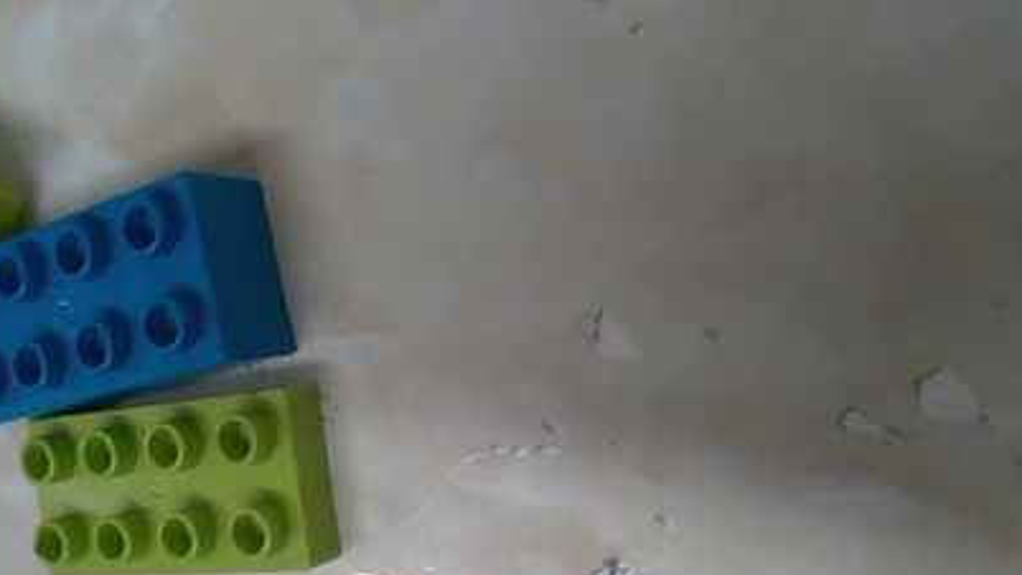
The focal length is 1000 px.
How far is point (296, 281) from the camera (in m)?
0.176
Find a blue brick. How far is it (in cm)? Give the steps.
Location: (141, 291)
Edge pixels: (87, 210), (133, 390)
Apparent size = √((133 - 87)² + (390 - 210)²) = 186 px
Physical size ≈ 3.1 cm
Depth = focal length · physical size / apparent size = 1000 · 3.1 / 186 = 16.7 cm
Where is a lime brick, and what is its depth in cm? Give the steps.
Location: (191, 487)
Edge pixels: (168, 405), (189, 571)
Apparent size = √((189 - 168)² + (571 - 405)²) = 167 px
Physical size ≈ 3.0 cm
Depth = focal length · physical size / apparent size = 1000 · 3.0 / 167 = 18.0 cm
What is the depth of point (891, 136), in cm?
13.3
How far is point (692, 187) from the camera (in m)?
0.145
